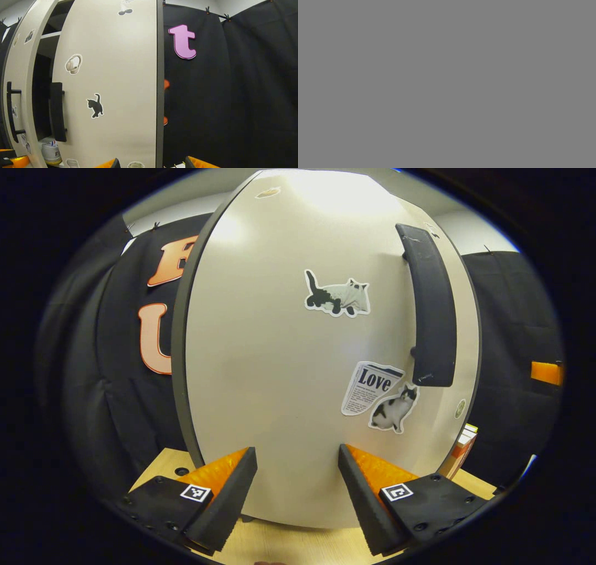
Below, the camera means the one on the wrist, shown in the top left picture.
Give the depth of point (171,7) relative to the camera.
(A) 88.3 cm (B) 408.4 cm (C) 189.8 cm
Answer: (A) 88.3 cm
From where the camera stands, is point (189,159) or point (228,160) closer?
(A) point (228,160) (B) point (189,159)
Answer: (B) point (189,159)
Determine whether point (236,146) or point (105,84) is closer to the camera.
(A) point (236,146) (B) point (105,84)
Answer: (B) point (105,84)
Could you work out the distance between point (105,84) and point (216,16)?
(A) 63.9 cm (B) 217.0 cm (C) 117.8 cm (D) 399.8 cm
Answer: (C) 117.8 cm
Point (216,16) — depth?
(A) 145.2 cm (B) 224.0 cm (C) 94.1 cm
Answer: (C) 94.1 cm
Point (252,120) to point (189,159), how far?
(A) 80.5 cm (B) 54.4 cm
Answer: (A) 80.5 cm
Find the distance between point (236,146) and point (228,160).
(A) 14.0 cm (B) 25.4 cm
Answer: (A) 14.0 cm
